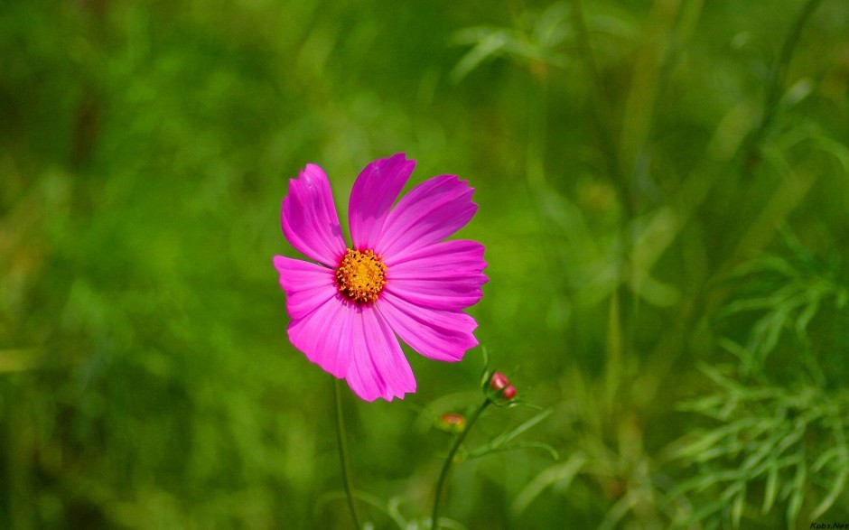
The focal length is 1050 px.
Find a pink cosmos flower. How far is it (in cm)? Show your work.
Location: (380, 274)
Edges: (377, 397), (382, 159)
Size in the image = sqrt((382 - 377)^2 + (397 - 159)^2) = 238 px
Actual size: about 7.1 cm
Distance = focal length * actual size / size in the image = 1050 * 7.1 / 238 = 31.3 cm
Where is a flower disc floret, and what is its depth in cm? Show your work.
Location: (360, 275)
Edges: (359, 250), (362, 302)
Size in the image = sqrt((362 - 359)^2 + (302 - 250)^2) = 52 px
Actual size: about 1.6 cm
Distance = focal length * actual size / size in the image = 1050 * 1.6 / 52 = 32.3 cm
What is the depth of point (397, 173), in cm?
30.3
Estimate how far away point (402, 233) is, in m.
0.32
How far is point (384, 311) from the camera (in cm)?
31.8
